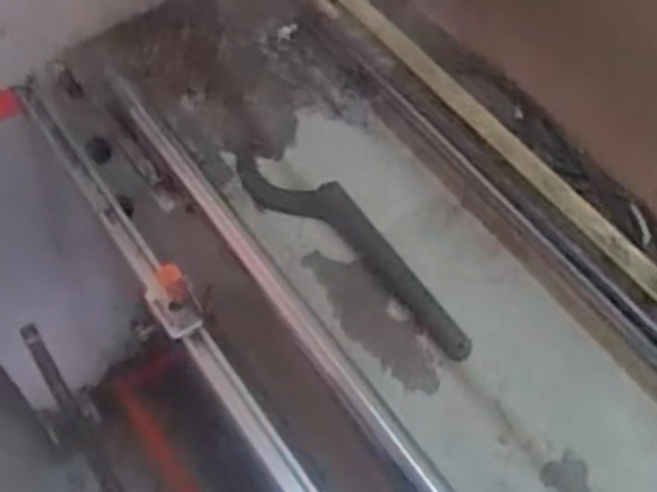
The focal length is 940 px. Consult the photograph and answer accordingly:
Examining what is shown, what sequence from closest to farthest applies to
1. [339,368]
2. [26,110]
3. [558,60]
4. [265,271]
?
[339,368], [265,271], [26,110], [558,60]

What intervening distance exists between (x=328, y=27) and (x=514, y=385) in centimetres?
46.2

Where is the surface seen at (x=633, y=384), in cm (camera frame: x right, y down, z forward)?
(26.6, 12.1, 81.3)

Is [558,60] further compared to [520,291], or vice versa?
[558,60]

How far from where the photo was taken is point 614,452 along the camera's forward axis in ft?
2.633

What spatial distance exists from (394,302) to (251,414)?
167mm

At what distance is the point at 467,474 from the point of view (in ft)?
2.487

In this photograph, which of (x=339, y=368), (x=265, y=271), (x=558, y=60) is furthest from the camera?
(x=558, y=60)

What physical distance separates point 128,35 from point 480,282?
521 millimetres

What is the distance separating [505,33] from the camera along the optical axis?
1495 millimetres

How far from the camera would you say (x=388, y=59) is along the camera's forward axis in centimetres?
103.1

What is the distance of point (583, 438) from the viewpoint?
81.6cm

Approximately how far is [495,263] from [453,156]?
0.135 meters

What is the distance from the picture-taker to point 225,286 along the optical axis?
1.016 m

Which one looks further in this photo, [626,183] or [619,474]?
[626,183]

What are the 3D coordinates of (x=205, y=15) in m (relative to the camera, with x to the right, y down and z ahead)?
(-0.146, -0.275, 1.117)

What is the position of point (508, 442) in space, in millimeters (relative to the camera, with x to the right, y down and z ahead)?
(151, 165, 782)

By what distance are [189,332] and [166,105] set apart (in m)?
0.307

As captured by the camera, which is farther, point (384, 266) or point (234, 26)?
point (234, 26)

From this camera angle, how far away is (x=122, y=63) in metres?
1.083

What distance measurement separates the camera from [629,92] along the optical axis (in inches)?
55.92

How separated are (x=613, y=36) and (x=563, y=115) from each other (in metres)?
0.215

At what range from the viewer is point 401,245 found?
0.923 metres
